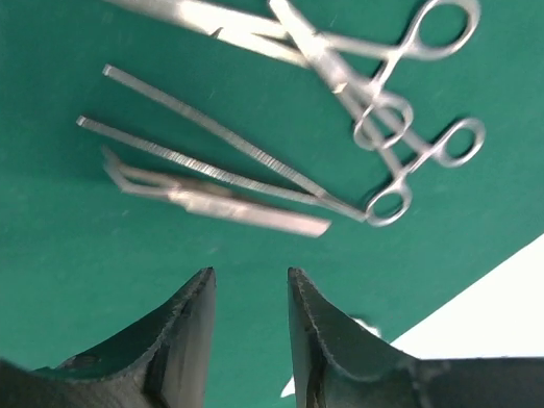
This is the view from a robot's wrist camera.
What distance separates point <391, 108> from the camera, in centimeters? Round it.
17 cm, roughly.
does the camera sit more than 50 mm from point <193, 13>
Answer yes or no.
yes
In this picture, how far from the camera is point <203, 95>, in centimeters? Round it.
14 cm from the camera.
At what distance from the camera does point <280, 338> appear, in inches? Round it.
11 in, roughly.
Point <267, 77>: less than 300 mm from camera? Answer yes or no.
yes
